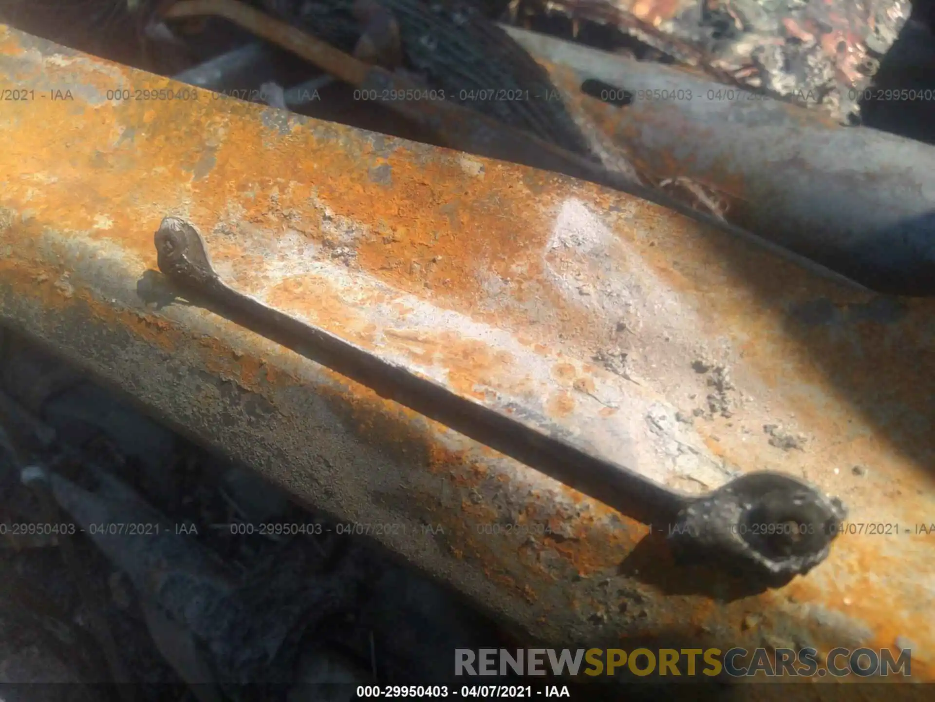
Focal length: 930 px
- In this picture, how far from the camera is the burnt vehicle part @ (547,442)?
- 29.8 cm
